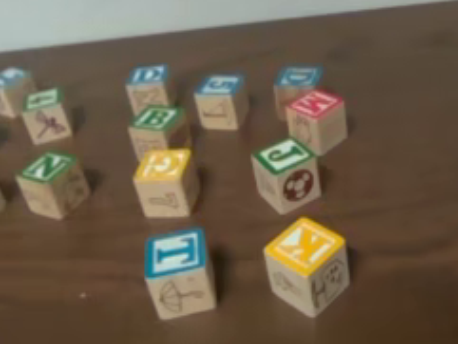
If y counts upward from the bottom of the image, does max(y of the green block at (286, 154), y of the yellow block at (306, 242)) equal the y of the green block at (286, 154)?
yes
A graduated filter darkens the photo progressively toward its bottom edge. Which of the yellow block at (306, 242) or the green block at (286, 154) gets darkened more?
the yellow block
